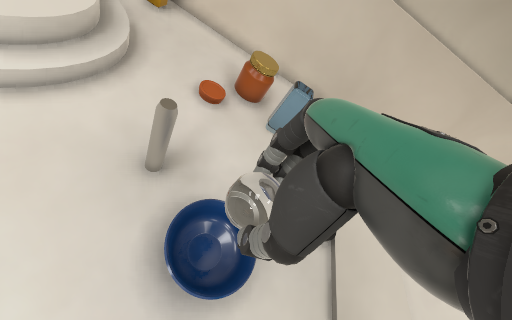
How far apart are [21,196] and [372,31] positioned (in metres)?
0.787

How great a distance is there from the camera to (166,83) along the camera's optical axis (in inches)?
17.27

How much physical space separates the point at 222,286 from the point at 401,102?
0.762 m

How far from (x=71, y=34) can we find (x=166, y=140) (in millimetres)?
267

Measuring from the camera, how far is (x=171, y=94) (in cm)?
42.8

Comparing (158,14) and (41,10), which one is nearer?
(41,10)

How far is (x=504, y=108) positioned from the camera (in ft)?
2.085

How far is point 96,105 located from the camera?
1.100ft

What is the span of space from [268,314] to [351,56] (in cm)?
68.6

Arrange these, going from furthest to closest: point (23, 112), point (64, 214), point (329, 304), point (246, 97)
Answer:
point (246, 97) → point (329, 304) → point (23, 112) → point (64, 214)

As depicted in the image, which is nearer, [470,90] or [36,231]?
[36,231]

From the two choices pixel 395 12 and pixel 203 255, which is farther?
pixel 395 12

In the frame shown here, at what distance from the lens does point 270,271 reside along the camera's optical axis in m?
0.321

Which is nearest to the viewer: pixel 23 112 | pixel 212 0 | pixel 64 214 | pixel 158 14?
pixel 64 214

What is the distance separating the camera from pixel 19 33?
0.947 ft

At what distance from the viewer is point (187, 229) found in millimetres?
283

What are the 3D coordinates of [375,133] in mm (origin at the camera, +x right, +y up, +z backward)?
(49, 11, -86)

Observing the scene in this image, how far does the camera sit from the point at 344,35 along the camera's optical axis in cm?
60.5

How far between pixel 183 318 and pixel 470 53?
883 mm

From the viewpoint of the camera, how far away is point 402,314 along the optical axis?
0.382m

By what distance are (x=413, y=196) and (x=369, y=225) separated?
22 mm

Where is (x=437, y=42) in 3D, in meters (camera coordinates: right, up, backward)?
(0.489, 0.316, -0.567)

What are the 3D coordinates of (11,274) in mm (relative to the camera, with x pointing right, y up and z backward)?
(-230, -108, -198)
